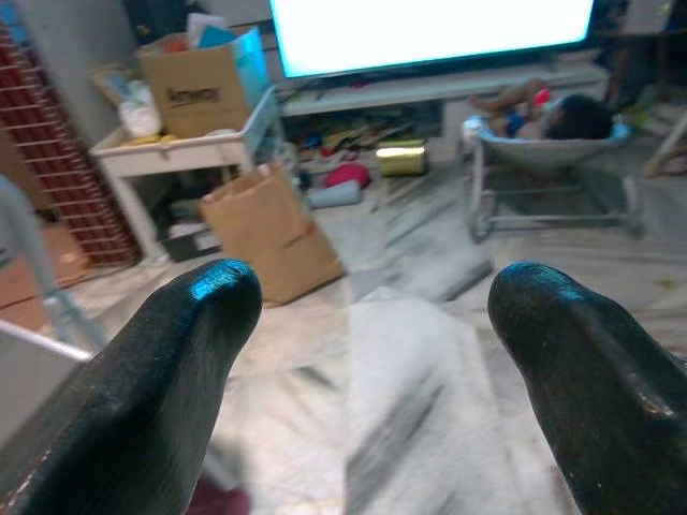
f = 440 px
What depth does the camera see the spot at (x=46, y=155) at?
Options: 124 cm | 204 cm | 337 cm
Answer:
124 cm
Find the distance between the spot at (x=264, y=190) and the camera.
Options: 26 cm | 219 cm | 108 cm | 53 cm
Answer:
108 cm
From the camera's point of view, is the spot at (x=258, y=214) more than 300 cm away?
Options: Yes | No
Answer:
No
What's the camera's distance to the spot at (x=329, y=298)?
Options: 63 cm | 32 cm | 122 cm
Answer:
122 cm
Camera-to-spot at (x=365, y=311) range?
Options: 116 cm | 236 cm
Answer:
116 cm
Estimate the camera's range to the spot at (x=363, y=328).
Options: 112 cm | 217 cm
Answer:
112 cm
Please tell me the depth of the spot at (x=339, y=351) as seen from the camera.
Options: 107 cm | 155 cm
Answer:
107 cm
